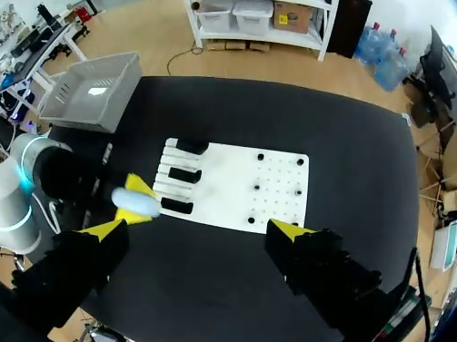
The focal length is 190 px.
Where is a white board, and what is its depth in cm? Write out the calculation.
Location: (227, 200)
Endpoints: (225, 227), (236, 146)
Span in pixels = √((236 − 225)² + (227 − 146)²) = 82 px
True span ≈ 15.5 cm
Distance from the camera = focal length × true span ÷ span in pixels = 190 × 15.5 ÷ 82 = 35.9 cm
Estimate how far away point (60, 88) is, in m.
0.52
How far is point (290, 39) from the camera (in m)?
1.30
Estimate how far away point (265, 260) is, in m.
0.29
